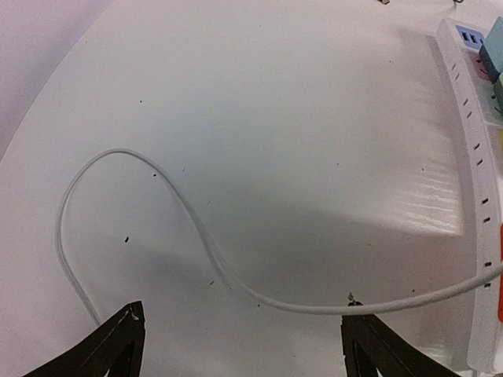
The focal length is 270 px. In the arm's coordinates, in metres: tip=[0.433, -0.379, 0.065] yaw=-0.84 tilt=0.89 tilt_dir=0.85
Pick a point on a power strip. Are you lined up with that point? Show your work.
Power strip: at (464, 78)
Where the gripper would land, going straight down: (256, 315)
Error right in the image: about 0.175 m
Error up in the image: about 0.150 m
Image right, in the arm's axes = (cos(yaw), sin(yaw)) = (cos(-0.84), sin(-0.84)) = (0.667, -0.745)
Image up, in the arm's axes = (-sin(yaw), cos(yaw)) = (0.745, 0.667)
Move = error right * image right + error up * image up = 0.175 * (0.667, -0.745) + 0.150 * (0.745, 0.667) = (0.228, -0.030) m
New position = tip + move = (0.433, -0.379) + (0.228, -0.030) = (0.661, -0.409) m
Length of the move = sqrt(0.228^2 + (-0.030)^2) = 0.230 m
Lined up (within 0.02 m)? 0.230 >= 0.02, so no
